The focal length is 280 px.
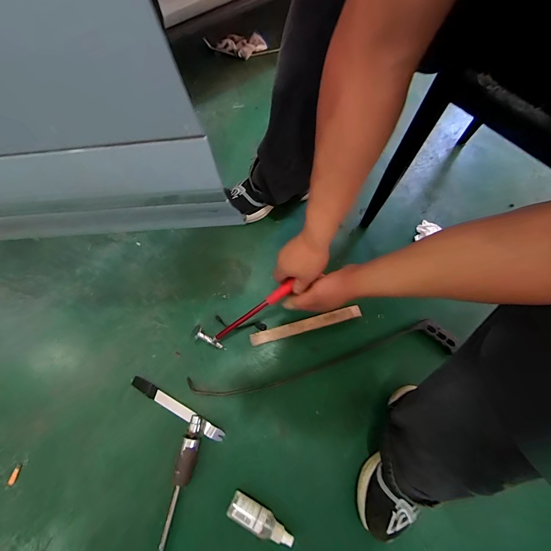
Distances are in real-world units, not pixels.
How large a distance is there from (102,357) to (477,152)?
120.0cm

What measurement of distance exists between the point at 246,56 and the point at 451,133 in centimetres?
76.5

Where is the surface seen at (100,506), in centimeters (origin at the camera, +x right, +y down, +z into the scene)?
(-34.9, 46.2, 56.9)

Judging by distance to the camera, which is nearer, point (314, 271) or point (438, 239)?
point (438, 239)

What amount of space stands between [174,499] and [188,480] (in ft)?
0.150

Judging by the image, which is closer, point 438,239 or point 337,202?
point 438,239

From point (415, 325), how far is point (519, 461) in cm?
32.9

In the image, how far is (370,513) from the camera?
60.2 centimetres

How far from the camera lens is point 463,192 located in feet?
2.794

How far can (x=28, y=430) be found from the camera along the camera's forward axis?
610 millimetres

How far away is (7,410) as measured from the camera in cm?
62.2

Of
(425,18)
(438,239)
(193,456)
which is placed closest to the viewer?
(425,18)

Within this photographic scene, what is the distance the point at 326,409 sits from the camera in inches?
26.36

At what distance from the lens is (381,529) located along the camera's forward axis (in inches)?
21.73

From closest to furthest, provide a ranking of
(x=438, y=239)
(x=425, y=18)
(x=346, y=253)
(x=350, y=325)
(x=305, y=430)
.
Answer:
(x=425, y=18) < (x=438, y=239) < (x=305, y=430) < (x=350, y=325) < (x=346, y=253)

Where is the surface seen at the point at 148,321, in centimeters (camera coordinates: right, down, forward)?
(-31.3, 11.4, 70.2)

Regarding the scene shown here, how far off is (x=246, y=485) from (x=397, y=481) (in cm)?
31.0

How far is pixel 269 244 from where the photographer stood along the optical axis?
0.781 metres

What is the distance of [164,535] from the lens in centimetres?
55.2

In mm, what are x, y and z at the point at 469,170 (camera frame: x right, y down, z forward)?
(599, -325, 877)

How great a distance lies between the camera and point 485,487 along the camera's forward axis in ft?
1.276

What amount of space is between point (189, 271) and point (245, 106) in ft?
2.014

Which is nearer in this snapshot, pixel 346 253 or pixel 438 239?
pixel 438 239
